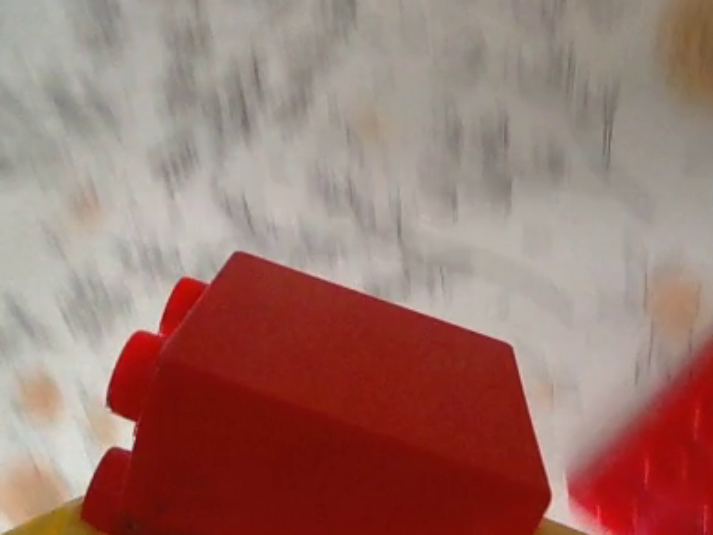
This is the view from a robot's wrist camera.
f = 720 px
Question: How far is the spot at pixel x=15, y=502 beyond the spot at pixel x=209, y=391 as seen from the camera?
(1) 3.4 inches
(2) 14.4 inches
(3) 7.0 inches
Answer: (3)

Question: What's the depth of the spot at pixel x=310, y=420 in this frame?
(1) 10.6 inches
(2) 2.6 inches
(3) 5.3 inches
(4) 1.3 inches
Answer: (2)

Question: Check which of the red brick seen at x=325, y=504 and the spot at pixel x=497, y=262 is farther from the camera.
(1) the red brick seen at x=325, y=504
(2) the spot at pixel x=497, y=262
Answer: (2)

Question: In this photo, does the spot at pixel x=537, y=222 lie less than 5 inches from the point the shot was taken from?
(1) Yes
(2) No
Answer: (2)

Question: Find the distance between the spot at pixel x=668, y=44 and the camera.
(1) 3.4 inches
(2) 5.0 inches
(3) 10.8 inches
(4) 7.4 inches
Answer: (4)

